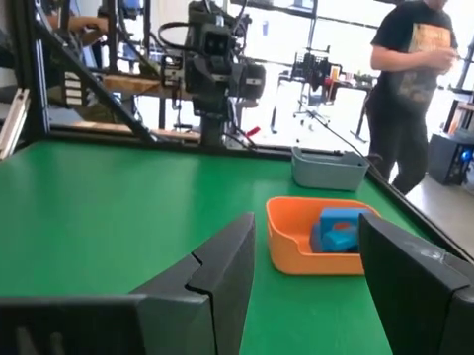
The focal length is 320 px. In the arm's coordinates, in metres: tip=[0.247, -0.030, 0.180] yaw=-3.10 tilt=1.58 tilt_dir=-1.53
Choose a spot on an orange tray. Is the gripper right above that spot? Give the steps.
Orange tray: pixel (293, 212)
Going straight down, the gripper lands: below the image
Offset right in the image: about 0.025 m
Offset up in the image: about 0.304 m
Image right, in the arm's axes = (cos(yaw), sin(yaw)) = (cos(-3.10), sin(-3.10)) = (-0.999, -0.042)
Image up, in the arm's axes = (-sin(yaw), cos(yaw)) = (0.042, -0.999)
Move = offset right * image right + offset up * image up = 0.025 * (-0.999, -0.042) + 0.304 * (0.042, -0.999) = (-0.012, -0.305) m
Goal = tip + move = (0.247, -0.030) + (-0.012, -0.305) = (0.235, -0.335) m
Distance to move = sqrt((-0.012)^2 + (-0.305)^2) = 0.305 m
Lined up (within 0.02 m)? 0.305 >= 0.02, so no
